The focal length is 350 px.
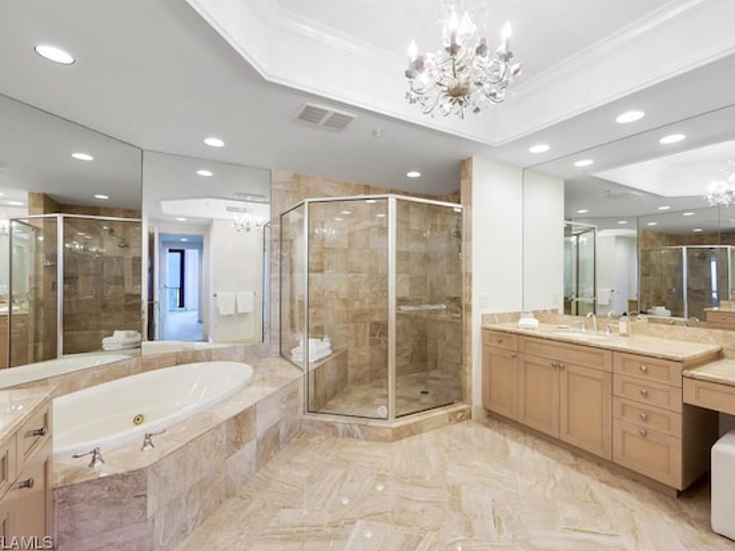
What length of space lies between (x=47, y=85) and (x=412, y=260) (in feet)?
9.15

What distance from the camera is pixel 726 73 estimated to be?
5.72 ft

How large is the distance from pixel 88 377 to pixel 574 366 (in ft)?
11.8

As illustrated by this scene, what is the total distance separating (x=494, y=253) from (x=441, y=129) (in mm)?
1346

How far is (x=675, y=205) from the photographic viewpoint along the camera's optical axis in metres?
2.49

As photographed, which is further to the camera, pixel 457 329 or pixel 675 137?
pixel 457 329

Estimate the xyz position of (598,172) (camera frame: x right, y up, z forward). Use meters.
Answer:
(2.15, 0.96, 3.09)

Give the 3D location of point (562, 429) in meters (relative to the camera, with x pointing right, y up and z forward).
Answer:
(1.50, -1.18, 2.58)

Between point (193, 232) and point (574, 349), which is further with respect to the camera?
point (193, 232)

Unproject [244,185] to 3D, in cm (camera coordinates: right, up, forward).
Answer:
(-123, 91, 360)

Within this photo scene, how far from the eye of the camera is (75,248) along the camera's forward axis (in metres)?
2.73

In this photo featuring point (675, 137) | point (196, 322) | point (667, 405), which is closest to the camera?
point (667, 405)

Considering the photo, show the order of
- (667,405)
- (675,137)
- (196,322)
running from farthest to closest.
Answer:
1. (196,322)
2. (675,137)
3. (667,405)

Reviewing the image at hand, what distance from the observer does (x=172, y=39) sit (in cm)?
166

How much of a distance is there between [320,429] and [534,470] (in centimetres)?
169

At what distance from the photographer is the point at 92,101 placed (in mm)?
2260

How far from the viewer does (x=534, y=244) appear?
136 inches

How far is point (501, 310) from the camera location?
3.38 m

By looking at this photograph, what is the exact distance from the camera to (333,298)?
12.8ft

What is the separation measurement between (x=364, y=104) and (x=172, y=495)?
244 centimetres

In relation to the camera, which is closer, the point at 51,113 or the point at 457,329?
the point at 51,113

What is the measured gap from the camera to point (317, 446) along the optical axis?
9.09 feet

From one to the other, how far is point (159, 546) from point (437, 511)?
4.63ft
